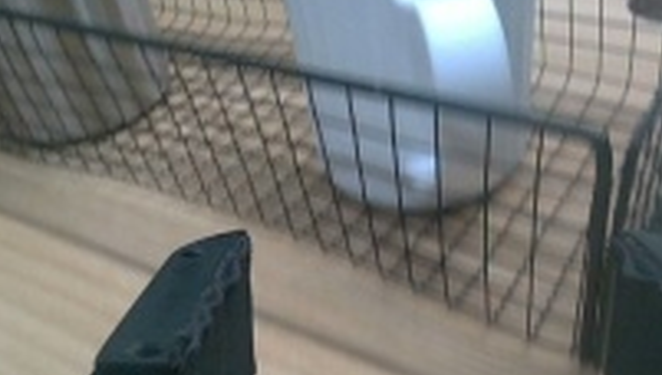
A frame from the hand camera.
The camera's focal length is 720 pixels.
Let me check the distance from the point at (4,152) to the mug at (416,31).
Approximately 0.233 metres.
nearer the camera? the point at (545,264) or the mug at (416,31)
The mug at (416,31).
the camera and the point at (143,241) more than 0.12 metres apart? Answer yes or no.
Yes.
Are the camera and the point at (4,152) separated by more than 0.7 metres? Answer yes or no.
No.
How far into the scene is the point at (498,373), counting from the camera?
Approximately 0.198 metres.
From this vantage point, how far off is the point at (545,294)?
Approximately 0.218 metres.
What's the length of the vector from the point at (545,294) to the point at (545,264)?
Approximately 0.013 metres.
